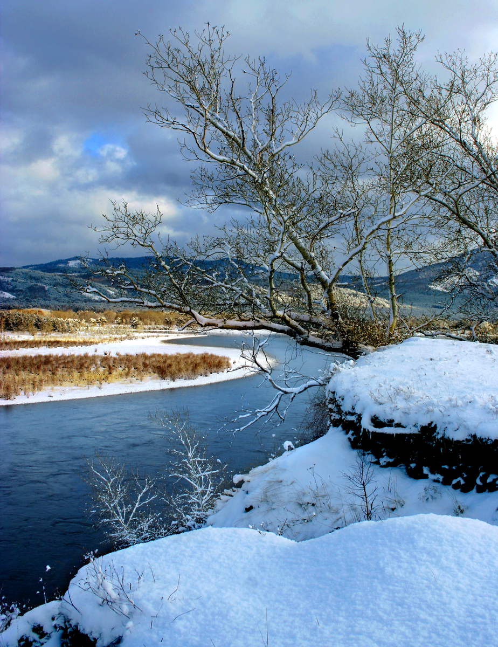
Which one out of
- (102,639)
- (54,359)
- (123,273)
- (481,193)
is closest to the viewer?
(102,639)

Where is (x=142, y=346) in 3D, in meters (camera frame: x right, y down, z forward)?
(-10.81, 2.31, 39.34)

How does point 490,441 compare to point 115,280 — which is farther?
point 115,280

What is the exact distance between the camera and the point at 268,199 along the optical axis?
8.62m

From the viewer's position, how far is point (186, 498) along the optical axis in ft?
29.4

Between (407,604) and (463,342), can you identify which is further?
(463,342)

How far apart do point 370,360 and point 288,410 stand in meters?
8.39

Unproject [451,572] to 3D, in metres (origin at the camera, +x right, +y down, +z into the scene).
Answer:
(1.20, 1.48, 2.31)

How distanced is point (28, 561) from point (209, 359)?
75.1ft

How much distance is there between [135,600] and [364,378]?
4755 millimetres

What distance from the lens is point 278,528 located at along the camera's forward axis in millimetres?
5273

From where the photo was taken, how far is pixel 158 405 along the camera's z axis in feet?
61.9

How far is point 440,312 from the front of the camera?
36.6 feet

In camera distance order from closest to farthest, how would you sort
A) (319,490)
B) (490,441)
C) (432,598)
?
(432,598)
(490,441)
(319,490)

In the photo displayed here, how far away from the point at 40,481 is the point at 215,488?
514cm

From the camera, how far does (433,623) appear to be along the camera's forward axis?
6.56 ft

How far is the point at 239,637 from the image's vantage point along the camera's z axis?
2250 mm

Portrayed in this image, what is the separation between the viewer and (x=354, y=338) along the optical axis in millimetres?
9375

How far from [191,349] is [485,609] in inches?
1463

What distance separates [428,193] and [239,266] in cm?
523

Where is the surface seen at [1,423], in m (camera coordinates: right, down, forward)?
(-10.28, 4.15, 16.17)

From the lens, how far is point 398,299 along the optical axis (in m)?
11.9

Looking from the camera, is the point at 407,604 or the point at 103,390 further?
the point at 103,390
